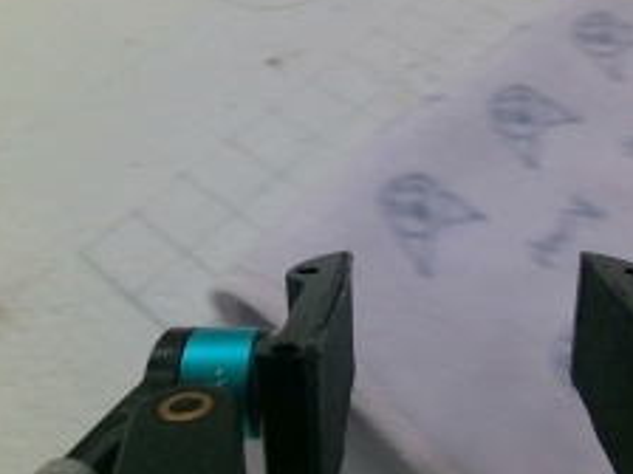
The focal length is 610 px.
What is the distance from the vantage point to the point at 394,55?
234 millimetres

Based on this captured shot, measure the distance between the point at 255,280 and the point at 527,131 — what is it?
10.6 centimetres

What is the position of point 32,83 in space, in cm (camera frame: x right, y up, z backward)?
(-10.0, 5.5, -23.8)

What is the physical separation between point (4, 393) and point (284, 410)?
0.115 metres

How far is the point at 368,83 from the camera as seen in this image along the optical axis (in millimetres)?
225

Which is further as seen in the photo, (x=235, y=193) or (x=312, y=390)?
(x=235, y=193)

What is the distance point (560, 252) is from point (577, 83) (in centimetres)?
7.9

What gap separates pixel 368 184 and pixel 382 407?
7.5 cm

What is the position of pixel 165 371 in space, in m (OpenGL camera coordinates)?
(-0.019, -0.017, -0.081)

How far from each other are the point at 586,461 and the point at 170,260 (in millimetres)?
125

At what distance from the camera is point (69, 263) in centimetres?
18.6

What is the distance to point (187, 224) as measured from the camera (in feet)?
0.630

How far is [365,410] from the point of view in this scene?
14.9 cm

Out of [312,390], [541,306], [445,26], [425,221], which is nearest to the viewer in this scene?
[312,390]

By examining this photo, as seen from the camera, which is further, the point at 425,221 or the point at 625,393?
the point at 425,221

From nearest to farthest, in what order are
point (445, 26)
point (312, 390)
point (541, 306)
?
point (312, 390), point (541, 306), point (445, 26)

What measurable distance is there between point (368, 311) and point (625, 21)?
0.172 m

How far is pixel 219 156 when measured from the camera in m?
0.209

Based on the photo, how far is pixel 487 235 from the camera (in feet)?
0.588

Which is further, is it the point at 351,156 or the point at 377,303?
the point at 351,156

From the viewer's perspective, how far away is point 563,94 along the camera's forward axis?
0.703 ft

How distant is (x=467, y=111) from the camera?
211mm

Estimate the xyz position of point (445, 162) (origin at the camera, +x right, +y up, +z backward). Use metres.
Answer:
(0.042, 0.024, -0.198)
